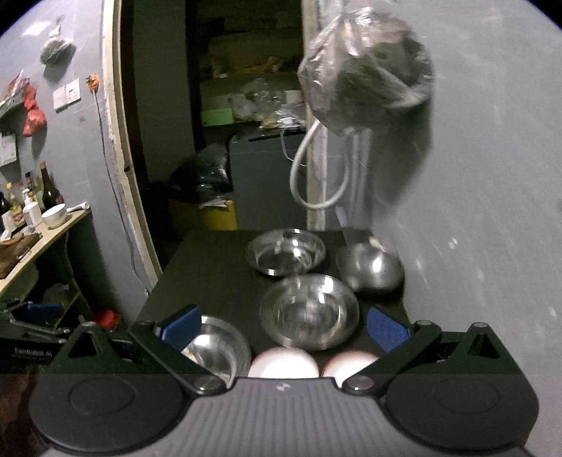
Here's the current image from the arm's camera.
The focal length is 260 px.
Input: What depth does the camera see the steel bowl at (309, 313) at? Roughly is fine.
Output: ~0.43 meters
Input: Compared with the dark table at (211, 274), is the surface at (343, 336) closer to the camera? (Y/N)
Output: Y
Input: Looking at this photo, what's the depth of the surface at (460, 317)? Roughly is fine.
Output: ~0.26 meters
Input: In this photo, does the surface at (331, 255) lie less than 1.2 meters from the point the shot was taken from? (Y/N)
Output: Y
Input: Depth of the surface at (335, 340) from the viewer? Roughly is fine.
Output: ~0.36 meters
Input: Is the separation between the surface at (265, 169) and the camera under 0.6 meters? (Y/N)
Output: N
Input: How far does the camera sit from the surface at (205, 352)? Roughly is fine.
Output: ~0.35 meters
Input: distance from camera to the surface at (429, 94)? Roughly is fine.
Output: ~0.28 meters
